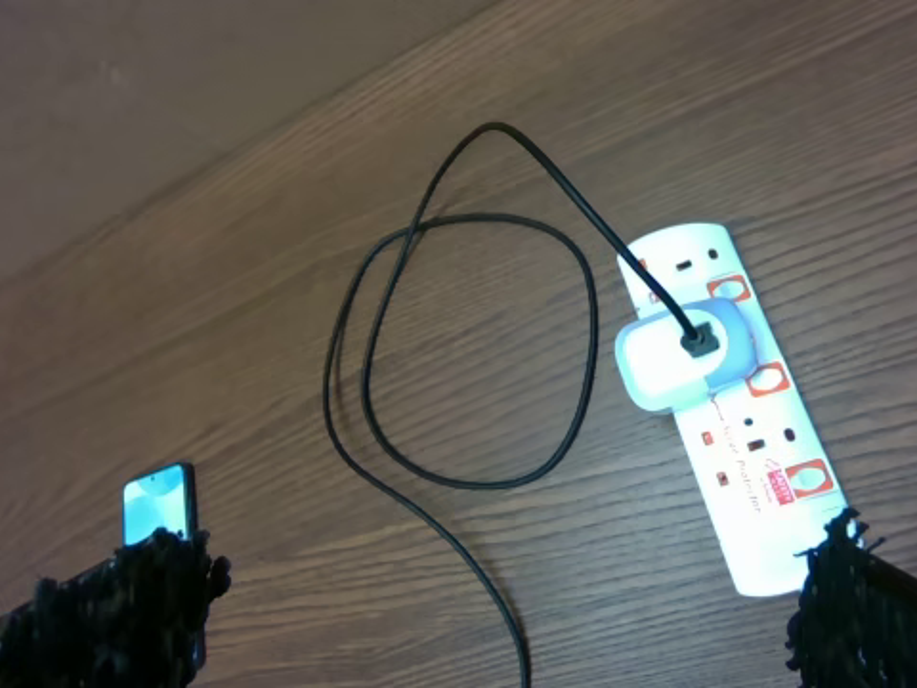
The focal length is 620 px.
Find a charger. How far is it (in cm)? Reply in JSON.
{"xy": [667, 360], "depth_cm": 31.9}
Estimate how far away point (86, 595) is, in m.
0.07
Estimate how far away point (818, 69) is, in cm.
38.1
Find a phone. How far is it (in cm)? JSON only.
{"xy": [161, 507], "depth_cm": 50.3}
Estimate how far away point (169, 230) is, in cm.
59.6
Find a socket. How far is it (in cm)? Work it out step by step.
Pixel: (744, 450)
Edge pixels: (678, 428), (795, 386)
Apparent span = √((795 − 678)² + (428 − 386)²) = 124 px
True span ≈ 6.5 cm
Depth = focal length × true span / apparent span = 620 × 6.5 / 124 = 32.5 cm
